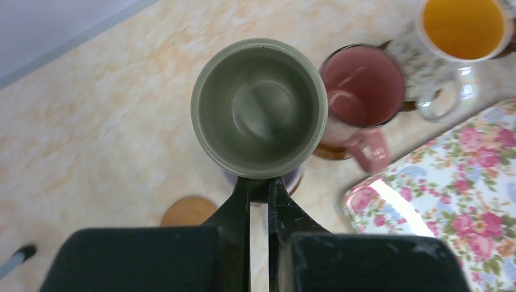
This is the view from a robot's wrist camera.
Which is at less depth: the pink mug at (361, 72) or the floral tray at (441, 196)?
The pink mug
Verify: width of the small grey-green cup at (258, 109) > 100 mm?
Nope
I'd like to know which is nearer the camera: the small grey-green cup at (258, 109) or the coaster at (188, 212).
The small grey-green cup
